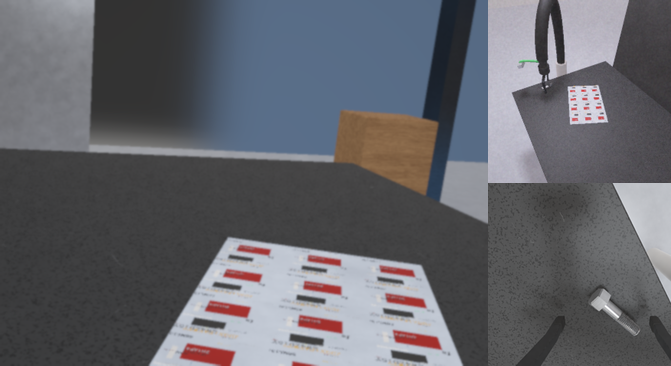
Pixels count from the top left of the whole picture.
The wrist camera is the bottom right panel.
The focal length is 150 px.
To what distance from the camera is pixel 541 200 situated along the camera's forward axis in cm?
17.7

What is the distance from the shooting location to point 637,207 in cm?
75.6

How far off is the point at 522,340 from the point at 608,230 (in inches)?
8.15

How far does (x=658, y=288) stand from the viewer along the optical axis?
0.625 ft

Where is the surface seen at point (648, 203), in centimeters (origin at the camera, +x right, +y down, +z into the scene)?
(35.8, -37.4, 73.9)

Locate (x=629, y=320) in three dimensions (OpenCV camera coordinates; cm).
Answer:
(6.7, 6.2, 19.4)

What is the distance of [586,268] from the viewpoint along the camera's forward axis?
19.6 centimetres

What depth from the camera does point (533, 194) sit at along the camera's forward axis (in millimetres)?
176

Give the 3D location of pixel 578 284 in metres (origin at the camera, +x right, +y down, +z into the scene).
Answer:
(-0.001, 0.013, 0.205)

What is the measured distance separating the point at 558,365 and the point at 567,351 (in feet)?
0.113

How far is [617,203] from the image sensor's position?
0.165 m

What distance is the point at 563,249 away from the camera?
0.630ft

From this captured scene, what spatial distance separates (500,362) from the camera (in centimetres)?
27.1

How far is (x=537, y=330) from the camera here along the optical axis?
240 millimetres
